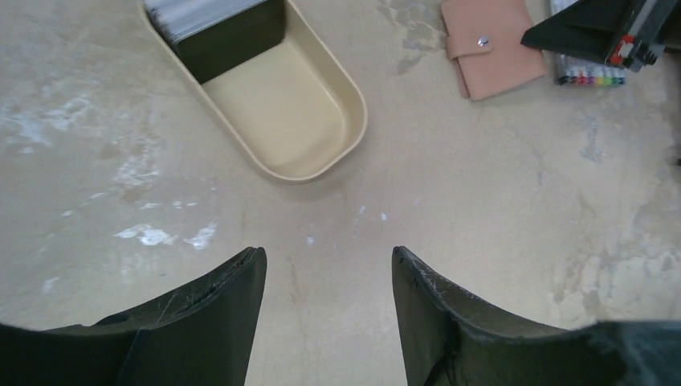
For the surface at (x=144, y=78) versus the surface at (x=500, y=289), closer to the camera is the surface at (x=144, y=78).
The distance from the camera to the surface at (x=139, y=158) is 0.268 m.
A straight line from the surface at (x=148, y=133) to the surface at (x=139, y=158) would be 0.022 m long.
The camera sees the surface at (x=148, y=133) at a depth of 0.271 m.
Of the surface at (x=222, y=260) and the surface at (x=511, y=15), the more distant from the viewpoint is the surface at (x=511, y=15).
